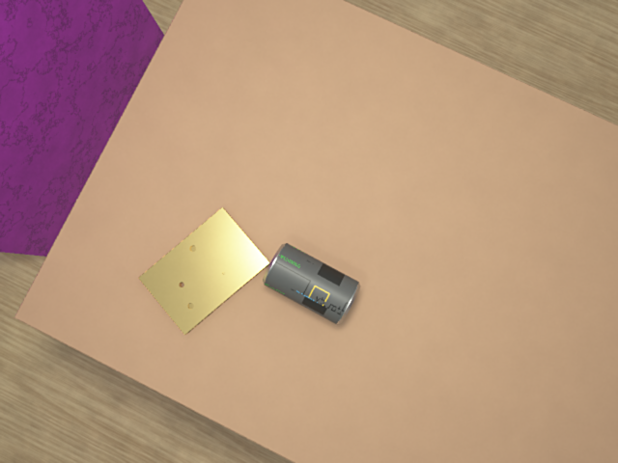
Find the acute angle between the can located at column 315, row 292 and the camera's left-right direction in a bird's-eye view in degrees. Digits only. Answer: 28
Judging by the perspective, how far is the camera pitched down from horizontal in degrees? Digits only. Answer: 84
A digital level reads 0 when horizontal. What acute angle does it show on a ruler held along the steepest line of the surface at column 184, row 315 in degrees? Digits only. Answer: 0
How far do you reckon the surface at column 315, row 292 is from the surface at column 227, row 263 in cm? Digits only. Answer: 14
